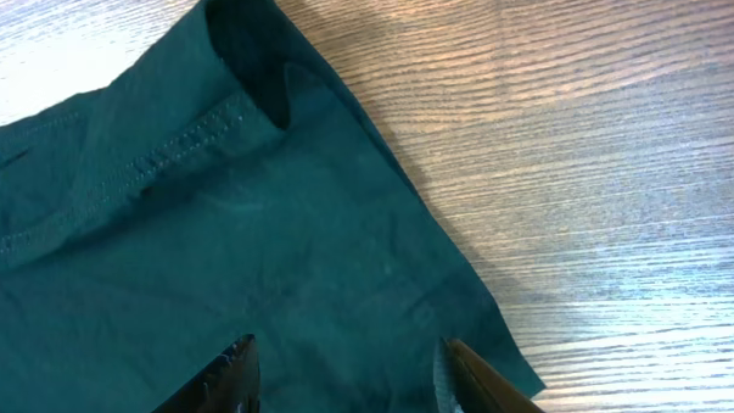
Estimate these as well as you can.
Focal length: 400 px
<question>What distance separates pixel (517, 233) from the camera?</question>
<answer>around 19.7 cm</answer>
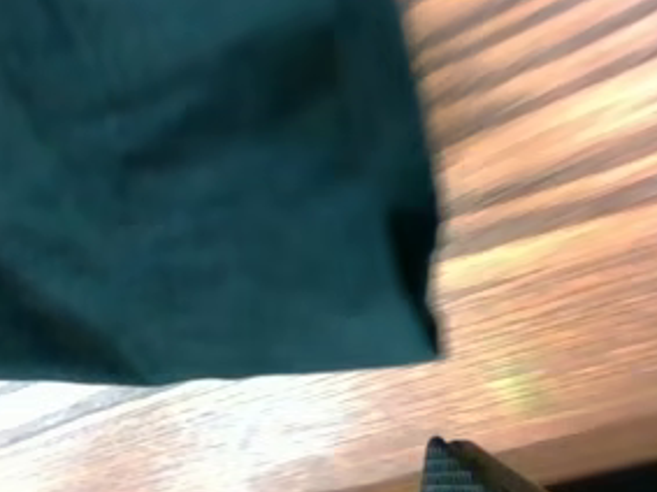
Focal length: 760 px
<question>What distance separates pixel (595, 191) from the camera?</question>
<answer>around 17.0 cm</answer>
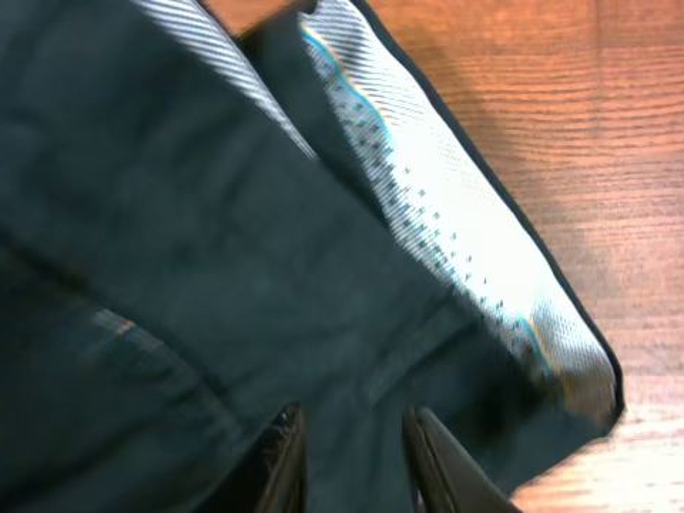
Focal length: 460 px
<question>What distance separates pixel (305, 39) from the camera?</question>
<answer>around 18.8 cm</answer>
